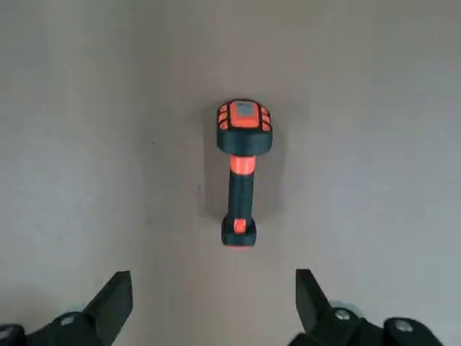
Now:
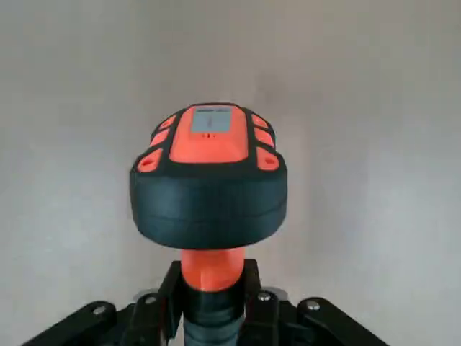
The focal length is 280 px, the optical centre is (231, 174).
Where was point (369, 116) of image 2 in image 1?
[274, 116]
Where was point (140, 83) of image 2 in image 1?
[131, 94]
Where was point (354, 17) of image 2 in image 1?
[263, 56]
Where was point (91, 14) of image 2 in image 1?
[98, 49]
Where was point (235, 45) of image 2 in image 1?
[191, 71]
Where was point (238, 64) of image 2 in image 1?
[194, 83]
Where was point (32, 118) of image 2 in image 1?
[57, 116]
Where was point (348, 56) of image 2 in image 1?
[260, 79]
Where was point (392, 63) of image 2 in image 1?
[286, 84]
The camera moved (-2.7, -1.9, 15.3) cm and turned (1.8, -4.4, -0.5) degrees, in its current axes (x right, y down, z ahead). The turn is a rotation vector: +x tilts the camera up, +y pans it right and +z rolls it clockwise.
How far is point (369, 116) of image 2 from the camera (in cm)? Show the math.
Same point in image 1: (274, 116)
Lens distortion: small
With the camera's turn undone = (274, 116) rotated by (-1.8, 4.4, 0.5) degrees = (296, 125)
Disparity in x = 296 − 369 = -73 px
Pixels from centre = 296 − 231 = 65 px
Depth = (focal length × move right − pixels from centre × move ahead) ÷ disparity = (280 × (-2.7) − 65 × 15.3) ÷ (-73) = (-756 − 994.5) ÷ (-73) = -1750.5 ÷ (-73) = 24.0 cm
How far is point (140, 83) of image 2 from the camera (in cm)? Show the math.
Same point in image 1: (131, 94)
Lens distortion: small
With the camera's turn undone = (131, 94) rotated by (-1.8, 4.4, 0.5) degrees = (156, 104)
Disparity in y = 104 − 83 = 21 px
Pixels from centre = 104 − 174 = -70 px
Depth = (focal length × move down − pixels from centre × move ahead) ÷ disparity = (280 × (-1.9) − (-70) × 15.3) ÷ 21 = (-532 − (-1071)) ÷ 21 = 539 ÷ 21 = 25.7 cm
